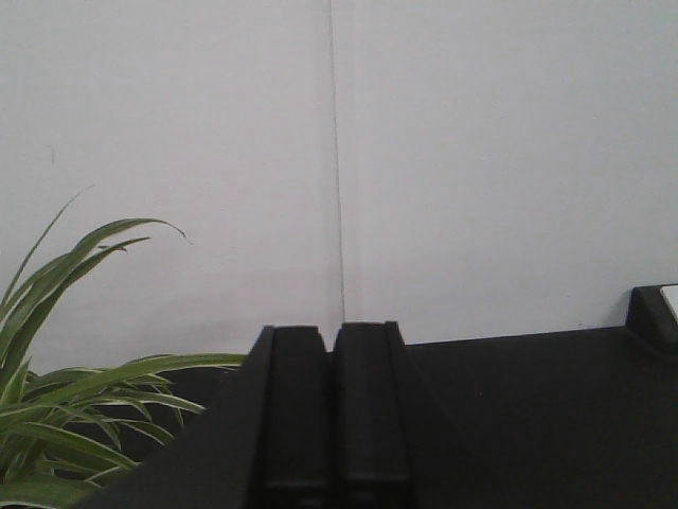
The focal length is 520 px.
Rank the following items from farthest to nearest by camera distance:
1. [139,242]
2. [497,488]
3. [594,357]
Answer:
[594,357] > [139,242] > [497,488]

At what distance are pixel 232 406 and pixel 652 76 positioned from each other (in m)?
0.805

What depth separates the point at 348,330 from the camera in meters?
0.108

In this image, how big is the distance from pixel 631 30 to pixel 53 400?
2.518 feet

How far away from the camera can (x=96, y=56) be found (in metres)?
0.622

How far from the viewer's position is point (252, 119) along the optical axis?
2.189ft

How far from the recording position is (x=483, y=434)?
24.85 inches

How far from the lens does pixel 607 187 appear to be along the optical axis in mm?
757

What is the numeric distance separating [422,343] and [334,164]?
0.319 m

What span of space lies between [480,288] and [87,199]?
569 mm

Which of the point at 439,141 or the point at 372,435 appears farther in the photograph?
the point at 439,141

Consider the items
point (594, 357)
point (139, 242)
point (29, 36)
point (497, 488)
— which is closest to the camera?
point (497, 488)

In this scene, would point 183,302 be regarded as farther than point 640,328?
No

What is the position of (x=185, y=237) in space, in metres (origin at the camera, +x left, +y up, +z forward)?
(0.196, -0.007, 0.711)

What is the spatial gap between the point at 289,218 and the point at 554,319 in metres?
0.451

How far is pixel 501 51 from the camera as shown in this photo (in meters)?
0.675

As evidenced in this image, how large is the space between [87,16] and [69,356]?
46.3cm

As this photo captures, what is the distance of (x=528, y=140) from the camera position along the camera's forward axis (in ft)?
2.362

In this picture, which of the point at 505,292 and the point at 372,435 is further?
the point at 505,292

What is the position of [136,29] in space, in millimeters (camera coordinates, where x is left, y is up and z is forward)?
(227, 238, 616)

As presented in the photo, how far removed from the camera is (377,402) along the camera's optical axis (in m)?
0.089

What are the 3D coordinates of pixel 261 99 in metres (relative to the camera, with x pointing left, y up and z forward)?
(0.086, 0.168, 0.659)

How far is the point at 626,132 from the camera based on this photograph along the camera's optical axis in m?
0.732
